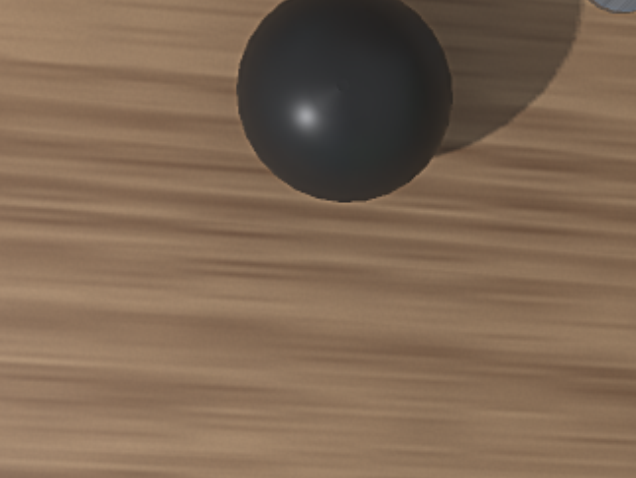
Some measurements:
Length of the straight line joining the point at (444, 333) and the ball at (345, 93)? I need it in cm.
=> About 6.4cm.
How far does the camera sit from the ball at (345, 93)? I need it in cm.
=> About 20.3cm.
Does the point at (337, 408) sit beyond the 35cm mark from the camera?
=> Nope.
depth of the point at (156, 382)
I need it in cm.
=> About 24.7cm.
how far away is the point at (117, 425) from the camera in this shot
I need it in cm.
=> About 24.8cm.
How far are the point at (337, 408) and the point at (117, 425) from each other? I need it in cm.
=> About 4.6cm.
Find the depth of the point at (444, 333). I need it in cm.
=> About 24.4cm.
